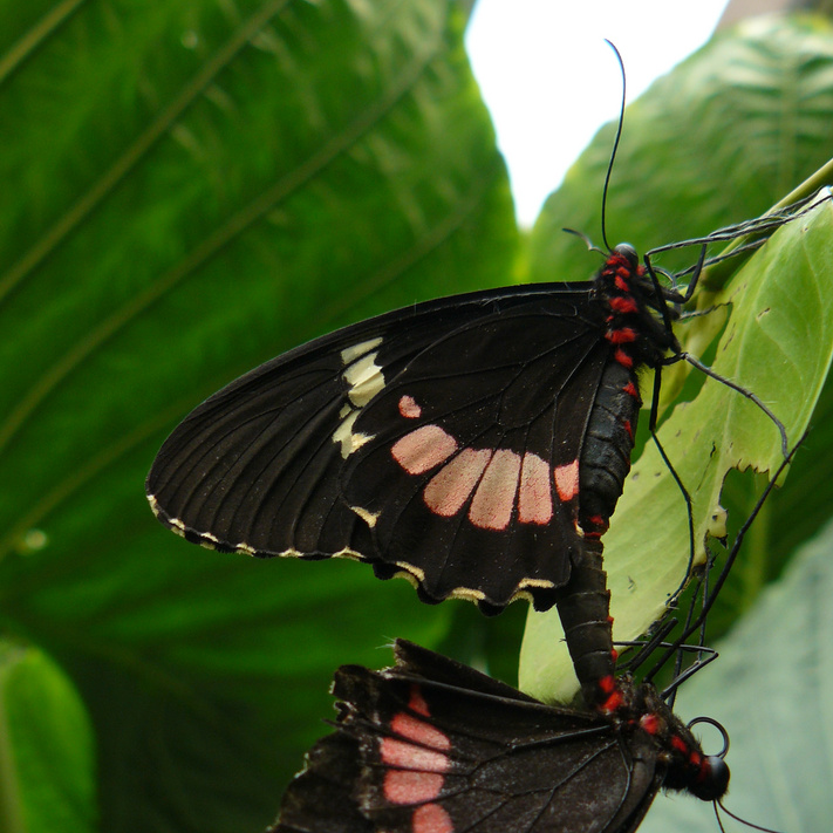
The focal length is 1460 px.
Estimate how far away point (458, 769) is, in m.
0.109
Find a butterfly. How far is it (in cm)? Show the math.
Location: (439, 446)
Edge pixels: (151, 499), (678, 355)
Size in pixels = √((678 − 151)² + (499 − 355)²) = 546 px
Actual size ≈ 4.6 cm
Distance = focal length × actual size / size in pixels = 1460 × 4.6 / 546 = 12.3 cm
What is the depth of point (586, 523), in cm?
11.3
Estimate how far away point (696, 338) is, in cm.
11.9
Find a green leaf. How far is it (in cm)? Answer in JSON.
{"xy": [715, 431], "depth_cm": 10.9}
